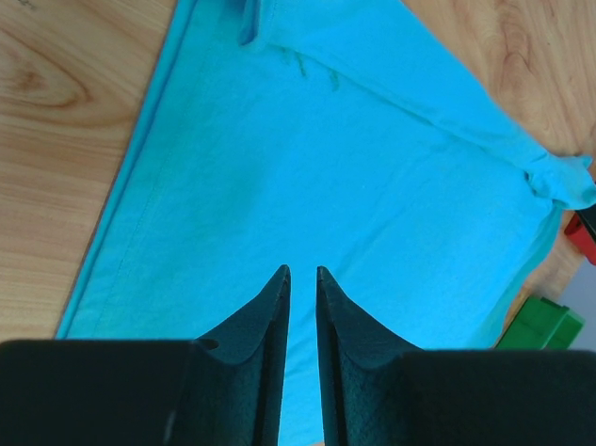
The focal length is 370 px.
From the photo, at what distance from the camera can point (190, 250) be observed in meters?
0.206

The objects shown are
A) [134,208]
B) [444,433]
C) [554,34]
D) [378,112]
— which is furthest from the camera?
[554,34]

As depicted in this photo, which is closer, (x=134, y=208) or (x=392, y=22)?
(x=134, y=208)

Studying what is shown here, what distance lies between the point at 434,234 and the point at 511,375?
342 millimetres

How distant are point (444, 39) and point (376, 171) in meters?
0.103

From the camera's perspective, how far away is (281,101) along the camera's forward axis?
200 mm

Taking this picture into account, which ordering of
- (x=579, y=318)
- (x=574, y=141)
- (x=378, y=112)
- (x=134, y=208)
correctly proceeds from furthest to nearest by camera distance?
(x=579, y=318) → (x=574, y=141) → (x=378, y=112) → (x=134, y=208)

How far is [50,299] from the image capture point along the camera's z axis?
0.174 m

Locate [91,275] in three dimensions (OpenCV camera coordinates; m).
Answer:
(-0.101, 0.026, 0.180)

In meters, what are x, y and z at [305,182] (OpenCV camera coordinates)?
(0.005, -0.026, 0.233)

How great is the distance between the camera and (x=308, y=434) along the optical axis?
375 mm

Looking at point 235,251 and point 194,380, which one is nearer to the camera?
point 194,380

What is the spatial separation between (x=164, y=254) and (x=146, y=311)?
0.036 meters

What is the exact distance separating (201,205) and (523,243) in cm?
47.2

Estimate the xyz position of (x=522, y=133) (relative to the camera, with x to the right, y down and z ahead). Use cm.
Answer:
(21.9, -8.8, 35.2)

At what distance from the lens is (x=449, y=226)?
0.364 m

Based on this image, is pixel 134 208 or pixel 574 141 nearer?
pixel 134 208

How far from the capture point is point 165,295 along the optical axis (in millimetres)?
209

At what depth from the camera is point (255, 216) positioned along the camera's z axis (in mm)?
223

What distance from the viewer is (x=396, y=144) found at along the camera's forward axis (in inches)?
10.54

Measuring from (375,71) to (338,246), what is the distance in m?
0.124

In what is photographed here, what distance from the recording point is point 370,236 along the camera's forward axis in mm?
295

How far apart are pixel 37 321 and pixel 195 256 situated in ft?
0.261
